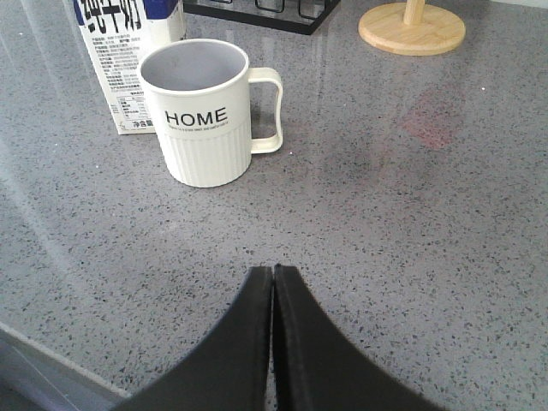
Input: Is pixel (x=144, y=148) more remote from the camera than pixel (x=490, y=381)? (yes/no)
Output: yes
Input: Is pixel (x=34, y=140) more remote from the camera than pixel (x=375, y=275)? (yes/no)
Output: yes
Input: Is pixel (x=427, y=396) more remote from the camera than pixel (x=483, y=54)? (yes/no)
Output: no
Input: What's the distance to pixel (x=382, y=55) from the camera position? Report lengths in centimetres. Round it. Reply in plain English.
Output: It's 51 centimeters away.
